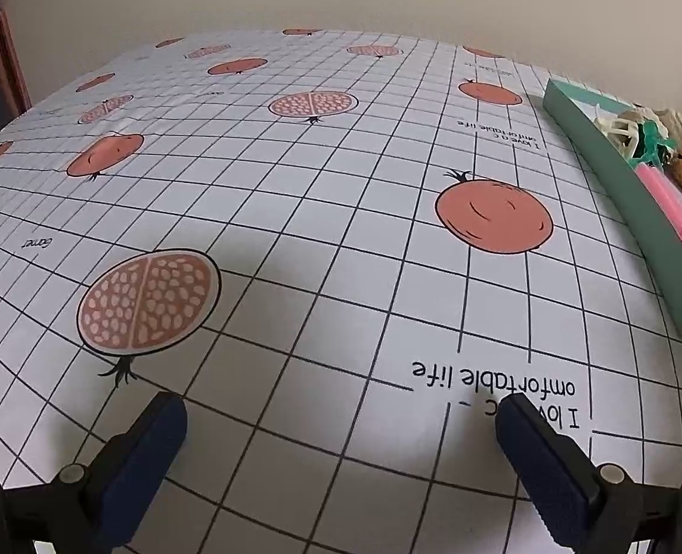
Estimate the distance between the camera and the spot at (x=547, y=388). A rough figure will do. about 12 centimeters
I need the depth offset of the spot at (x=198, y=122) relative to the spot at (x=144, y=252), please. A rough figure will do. about 10 centimeters
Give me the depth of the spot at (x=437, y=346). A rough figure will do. about 13 centimeters
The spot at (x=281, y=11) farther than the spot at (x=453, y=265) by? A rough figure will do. about 38 centimeters
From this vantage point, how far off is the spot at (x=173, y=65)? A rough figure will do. about 42 centimeters
